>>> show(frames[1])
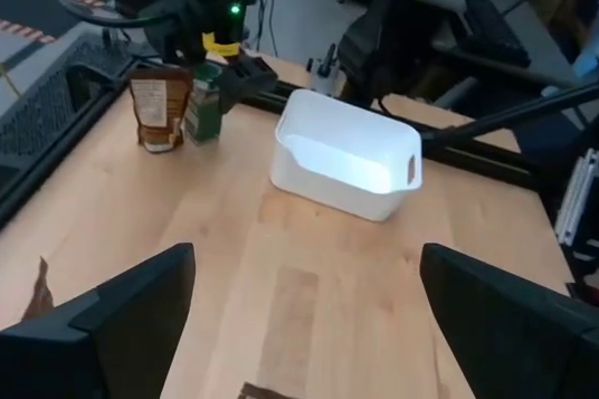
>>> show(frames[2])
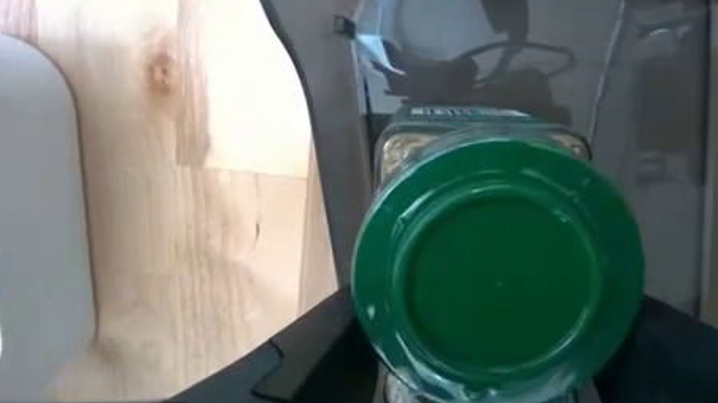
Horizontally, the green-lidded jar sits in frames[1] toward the left.
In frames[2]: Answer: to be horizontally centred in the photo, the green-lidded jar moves left.
